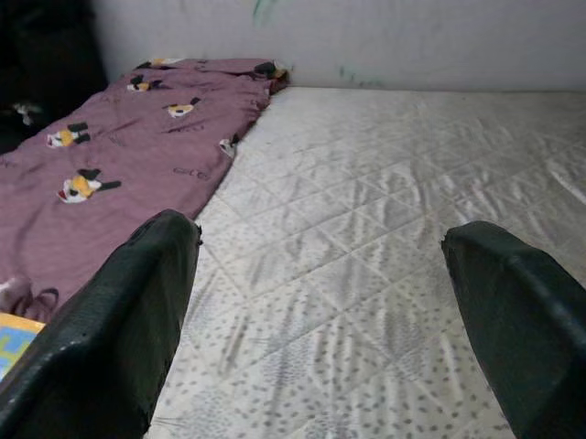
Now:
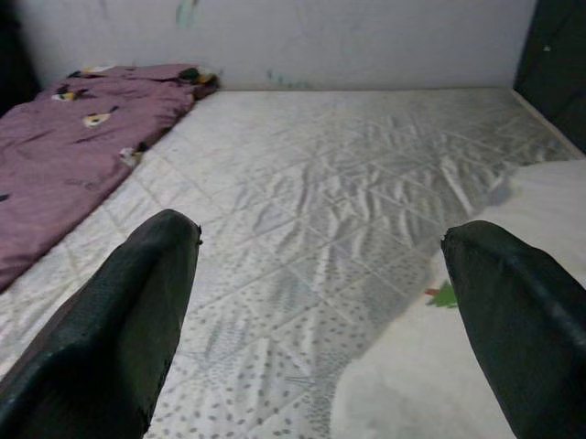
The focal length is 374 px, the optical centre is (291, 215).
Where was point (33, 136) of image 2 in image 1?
[121, 125]
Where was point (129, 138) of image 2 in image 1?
[222, 130]
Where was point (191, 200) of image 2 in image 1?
[308, 193]
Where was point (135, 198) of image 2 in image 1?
[246, 189]
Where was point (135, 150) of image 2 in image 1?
[231, 141]
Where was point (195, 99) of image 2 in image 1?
[270, 93]
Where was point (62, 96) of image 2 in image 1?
[137, 86]
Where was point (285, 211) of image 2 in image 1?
[409, 208]
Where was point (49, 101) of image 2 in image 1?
[125, 90]
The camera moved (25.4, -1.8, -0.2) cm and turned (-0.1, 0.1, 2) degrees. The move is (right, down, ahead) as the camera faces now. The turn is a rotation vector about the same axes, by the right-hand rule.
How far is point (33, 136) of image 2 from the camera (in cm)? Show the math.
Match in image 1: (121, 125)
Lens distortion: small
Without the rotation = (121, 125) rotated by (0.1, -0.1, -2) degrees = (117, 130)
Parallax in x = 117 - 33 = 84 px
Pixels from centre = 117 - 291 = -174 px
Depth = (focal length × move right - pixels from centre × move ahead) / parallax = (374 × 25.4 - (-174) × (-0.2)) / 84 = (9499.6 - 34.8) / 84 = 9464.8 / 84 = 112.7 cm
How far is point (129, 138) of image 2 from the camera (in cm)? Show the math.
Match in image 1: (222, 130)
Lens distortion: small
Without the rotation = (222, 130) rotated by (0.1, -0.1, -2) degrees = (218, 132)
Parallax in x = 218 - 129 = 89 px
Pixels from centre = 218 - 291 = -73 px
Depth = (focal length × move right - pixels from centre × move ahead) / parallax = (374 × 25.4 - (-73) × (-0.2)) / 89 = (9499.6 - 14.6) / 89 = 9485 / 89 = 106.6 cm
